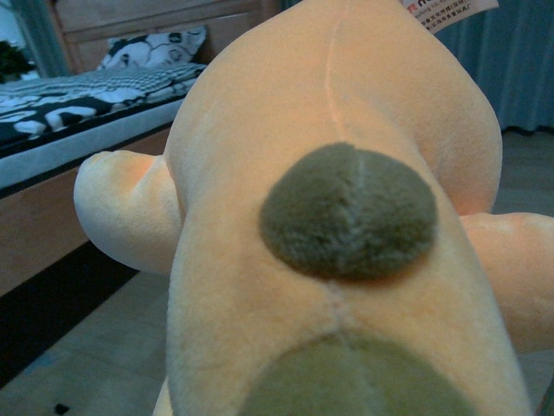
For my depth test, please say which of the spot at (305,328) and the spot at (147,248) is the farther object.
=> the spot at (147,248)
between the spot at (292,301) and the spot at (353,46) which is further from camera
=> the spot at (353,46)
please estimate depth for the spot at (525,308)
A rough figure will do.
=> 9 cm
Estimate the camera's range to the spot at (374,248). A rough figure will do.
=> 7 cm
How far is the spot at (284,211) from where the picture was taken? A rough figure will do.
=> 8 cm
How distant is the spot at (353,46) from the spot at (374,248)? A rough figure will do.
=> 6 cm
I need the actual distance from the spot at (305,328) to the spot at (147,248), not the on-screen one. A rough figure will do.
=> 7 cm
